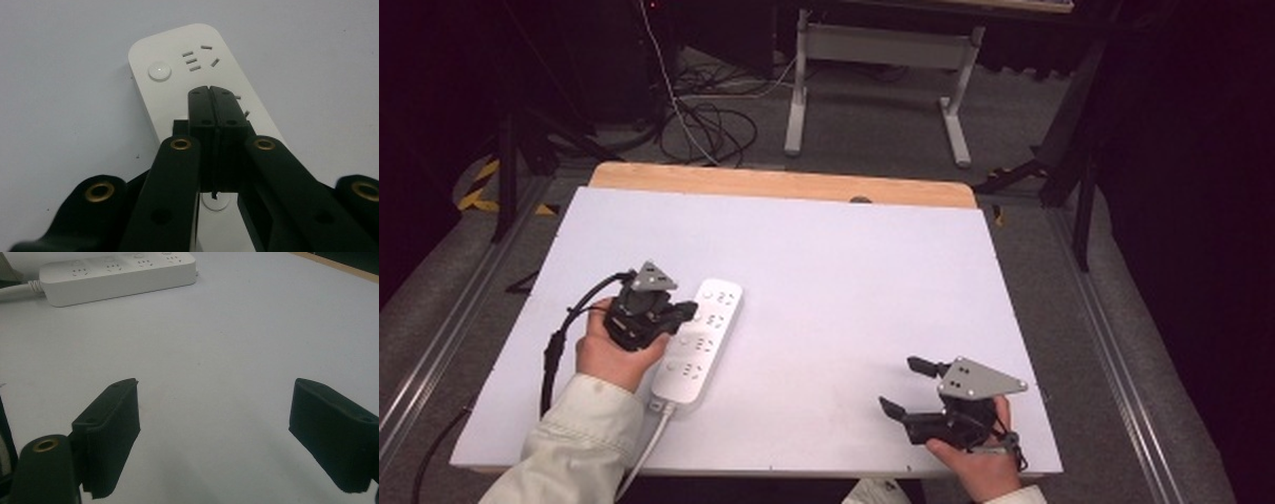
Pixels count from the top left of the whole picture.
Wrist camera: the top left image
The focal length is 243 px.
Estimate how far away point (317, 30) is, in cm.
21.9
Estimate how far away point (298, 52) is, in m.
0.208
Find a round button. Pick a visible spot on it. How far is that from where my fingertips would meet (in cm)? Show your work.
Where the fingertips would meet: at (212, 122), depth: about 11.2 cm
Round button: at (158, 70), depth: about 15.8 cm
Ahead = object depth - fingertip depth = 15.8 - 11.2 = 4.6 cm
Right of the fingertips: about -3.1 cm
Down from the fingertips: about -3.3 cm
Total distance = sqrt(ahead^2 + right^2 + down^2) = sqrt(4.6^2 + (-3.1)^2 + (-3.3)^2) = 6.5 cm
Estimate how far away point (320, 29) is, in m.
0.219
